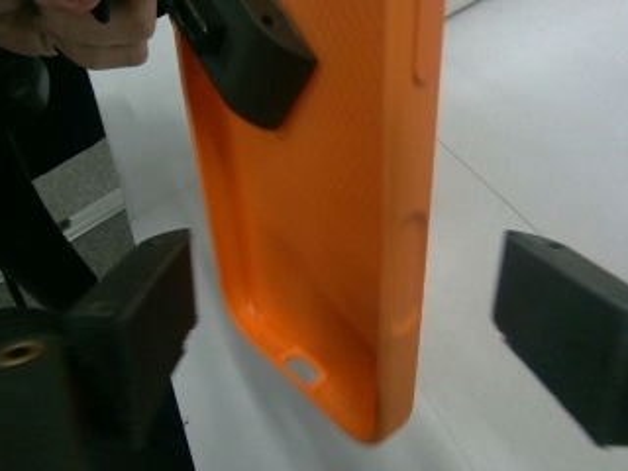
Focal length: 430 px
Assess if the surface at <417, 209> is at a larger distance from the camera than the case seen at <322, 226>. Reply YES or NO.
NO.
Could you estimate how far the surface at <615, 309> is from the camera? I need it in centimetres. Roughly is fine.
It's 6 cm away.
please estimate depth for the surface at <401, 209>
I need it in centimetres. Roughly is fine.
7 cm from the camera.
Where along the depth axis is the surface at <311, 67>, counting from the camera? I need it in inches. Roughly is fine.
The surface at <311, 67> sits about 3 in away.
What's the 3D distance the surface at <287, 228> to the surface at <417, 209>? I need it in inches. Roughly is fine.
Approximately 2 in.
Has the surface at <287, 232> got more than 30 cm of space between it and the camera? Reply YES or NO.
NO.
